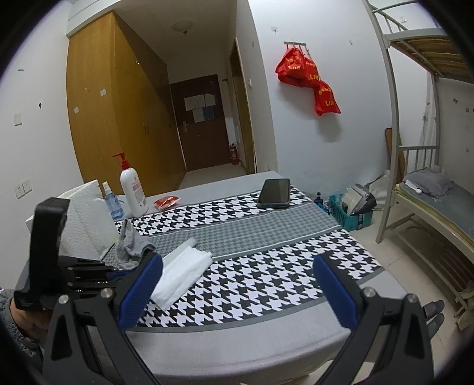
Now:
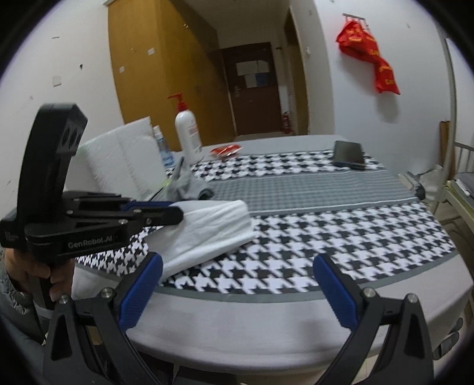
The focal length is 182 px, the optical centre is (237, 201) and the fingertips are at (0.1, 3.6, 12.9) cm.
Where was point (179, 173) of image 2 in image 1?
[125, 234]
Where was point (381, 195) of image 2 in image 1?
[303, 230]
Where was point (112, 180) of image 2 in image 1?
[72, 241]
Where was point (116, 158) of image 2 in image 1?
[73, 222]
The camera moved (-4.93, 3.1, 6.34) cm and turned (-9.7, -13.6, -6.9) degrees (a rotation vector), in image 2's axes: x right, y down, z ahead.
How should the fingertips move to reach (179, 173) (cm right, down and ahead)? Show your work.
In image 1: (125, 234)
Lens distortion: too large to triangulate
Depth ≈ 28.1 cm
Right of the camera ≈ -9.3 cm
Down from the camera ≈ -4.5 cm
From the fingertips = (right, down, depth) − fingertips = (-9.3, -4.5, 28.1) − (0.1, 3.6, 12.9) = (-9.4, -8.1, 15.2) cm
Is that point where the fingertips would close? no
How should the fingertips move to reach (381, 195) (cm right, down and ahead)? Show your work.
In image 1: (303, 230)
Lens distortion: too large to triangulate
Depth ≈ 22.6 cm
Right of the camera ≈ 23.4 cm
Down from the camera ≈ -1.0 cm
From the fingertips = (right, down, depth) − fingertips = (23.4, -1.0, 22.6) − (0.1, 3.6, 12.9) = (23.3, -4.6, 9.7) cm
Is that point where the fingertips would close? no
